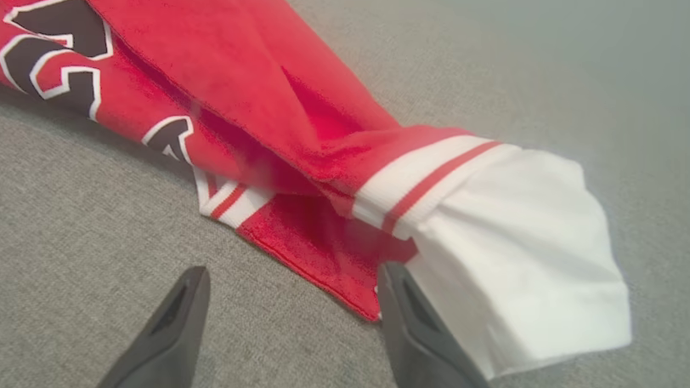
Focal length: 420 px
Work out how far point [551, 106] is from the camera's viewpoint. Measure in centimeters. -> It's roughly 28.2 cm from the lens.
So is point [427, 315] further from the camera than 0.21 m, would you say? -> No.
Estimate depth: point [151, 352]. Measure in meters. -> Point [151, 352] sits about 0.072 m away.
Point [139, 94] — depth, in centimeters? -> Around 15.9 cm.
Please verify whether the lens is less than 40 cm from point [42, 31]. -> Yes.
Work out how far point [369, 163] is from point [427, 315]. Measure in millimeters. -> My estimate is 52 mm.
